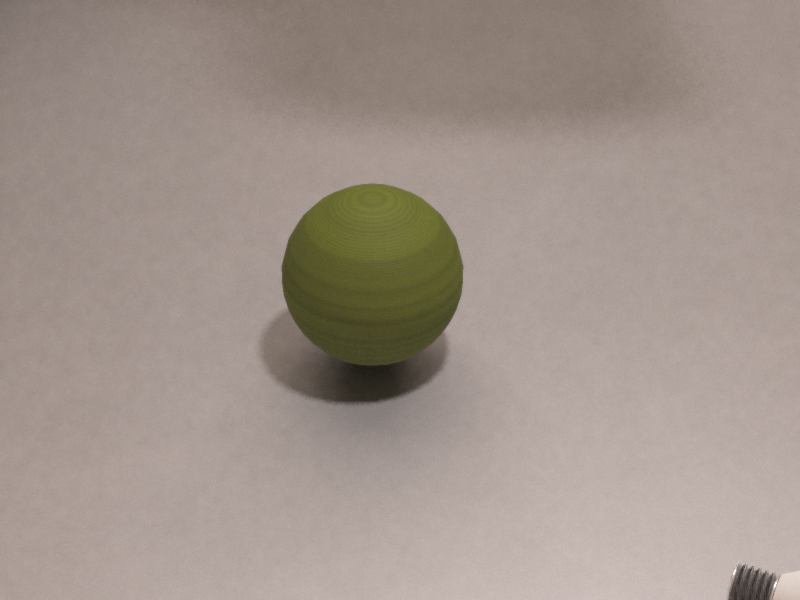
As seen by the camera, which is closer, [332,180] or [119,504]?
[119,504]

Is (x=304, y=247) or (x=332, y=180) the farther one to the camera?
(x=332, y=180)

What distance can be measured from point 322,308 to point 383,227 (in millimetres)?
31

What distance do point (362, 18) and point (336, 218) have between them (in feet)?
0.796

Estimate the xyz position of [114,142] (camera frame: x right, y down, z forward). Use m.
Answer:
(-0.107, -0.059, 0.710)

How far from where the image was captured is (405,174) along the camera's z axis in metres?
0.693

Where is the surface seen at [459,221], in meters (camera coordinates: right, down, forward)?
(0.021, -0.028, 0.668)

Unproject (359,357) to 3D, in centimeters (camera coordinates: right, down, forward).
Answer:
(-1.2, 1.8, 57.9)

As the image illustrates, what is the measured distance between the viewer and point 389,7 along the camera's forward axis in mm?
802

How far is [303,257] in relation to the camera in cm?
57.2

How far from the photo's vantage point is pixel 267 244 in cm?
65.5

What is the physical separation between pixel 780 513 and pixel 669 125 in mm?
221

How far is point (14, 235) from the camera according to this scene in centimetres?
65.8

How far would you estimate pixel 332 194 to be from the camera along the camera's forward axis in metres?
0.584

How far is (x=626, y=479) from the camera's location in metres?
0.555

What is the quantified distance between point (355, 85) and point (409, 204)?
181mm

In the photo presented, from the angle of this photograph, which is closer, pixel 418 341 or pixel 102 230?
pixel 418 341

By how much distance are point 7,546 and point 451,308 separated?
15.1cm

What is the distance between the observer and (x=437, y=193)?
683 millimetres

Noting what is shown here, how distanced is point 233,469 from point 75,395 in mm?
62

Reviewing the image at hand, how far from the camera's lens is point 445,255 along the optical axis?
0.574 meters
